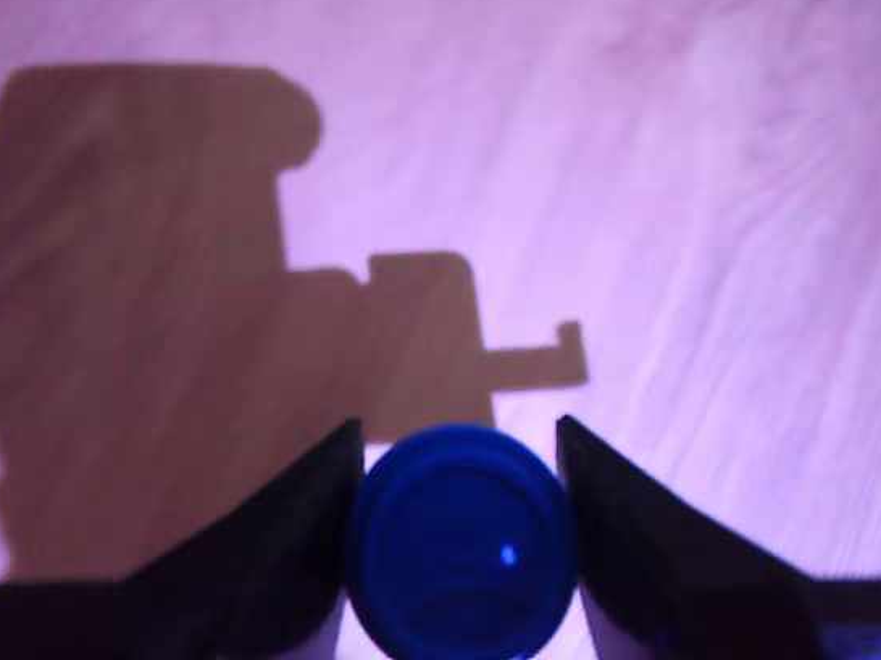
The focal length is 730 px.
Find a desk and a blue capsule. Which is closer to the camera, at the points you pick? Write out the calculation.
Desk: pixel (681, 129), depth ≈ 23.6 cm
Blue capsule: pixel (463, 538), depth ≈ 10.0 cm
Comparison: 10.0 < 23.6
Answer: blue capsule
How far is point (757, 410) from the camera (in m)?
0.228
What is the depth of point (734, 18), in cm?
24.2
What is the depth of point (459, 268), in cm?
22.2
